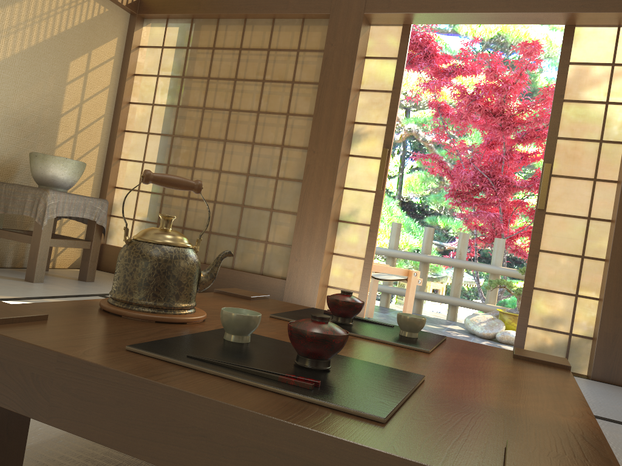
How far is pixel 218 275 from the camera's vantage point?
4210mm

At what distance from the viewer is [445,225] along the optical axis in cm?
972

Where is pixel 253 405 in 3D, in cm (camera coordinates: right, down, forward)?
(-7, 21, 64)

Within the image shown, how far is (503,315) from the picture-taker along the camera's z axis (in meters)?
5.34

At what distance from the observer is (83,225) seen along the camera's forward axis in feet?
14.8

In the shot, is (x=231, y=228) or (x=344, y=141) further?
(x=231, y=228)

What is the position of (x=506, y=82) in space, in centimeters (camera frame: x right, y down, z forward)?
(211, -163, 581)

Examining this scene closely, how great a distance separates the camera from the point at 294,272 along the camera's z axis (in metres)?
3.93

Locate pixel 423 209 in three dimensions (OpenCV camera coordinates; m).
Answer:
(2.05, -0.44, 9.80)

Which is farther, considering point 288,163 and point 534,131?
point 534,131

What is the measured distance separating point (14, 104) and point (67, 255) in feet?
4.12

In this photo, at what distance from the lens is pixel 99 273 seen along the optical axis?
4324 millimetres

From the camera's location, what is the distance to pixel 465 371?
3.48ft

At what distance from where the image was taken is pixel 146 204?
15.0 ft

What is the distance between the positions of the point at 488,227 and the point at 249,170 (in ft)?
11.4

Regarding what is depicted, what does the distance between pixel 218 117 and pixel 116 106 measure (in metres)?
0.98

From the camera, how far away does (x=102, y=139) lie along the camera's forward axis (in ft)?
15.0

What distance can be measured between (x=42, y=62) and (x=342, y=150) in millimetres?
2283

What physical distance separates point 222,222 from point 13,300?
5.90 ft

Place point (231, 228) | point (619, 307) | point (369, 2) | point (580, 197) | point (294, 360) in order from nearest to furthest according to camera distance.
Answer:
point (294, 360) → point (619, 307) → point (580, 197) → point (369, 2) → point (231, 228)

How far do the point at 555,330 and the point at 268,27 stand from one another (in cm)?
306

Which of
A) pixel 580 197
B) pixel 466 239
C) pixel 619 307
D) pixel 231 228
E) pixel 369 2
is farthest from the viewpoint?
pixel 466 239

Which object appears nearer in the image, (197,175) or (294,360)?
(294,360)
